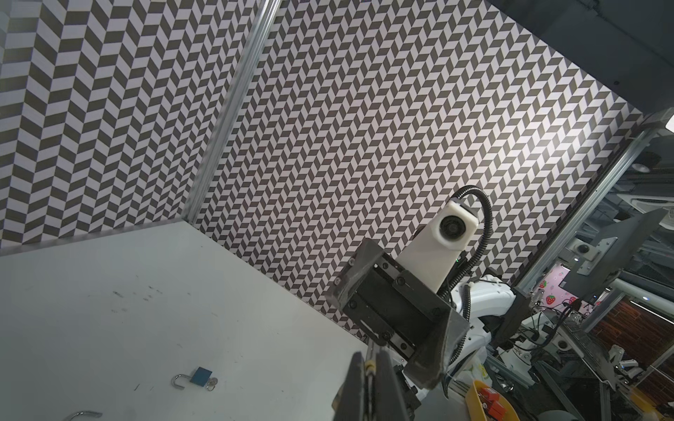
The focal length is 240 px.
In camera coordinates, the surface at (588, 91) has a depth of 0.627 m.
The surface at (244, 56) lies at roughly 0.665 m from the camera.
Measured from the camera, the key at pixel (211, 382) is 0.419 m away.
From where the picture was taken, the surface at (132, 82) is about 0.472 m away.
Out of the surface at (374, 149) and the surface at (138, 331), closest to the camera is the surface at (138, 331).
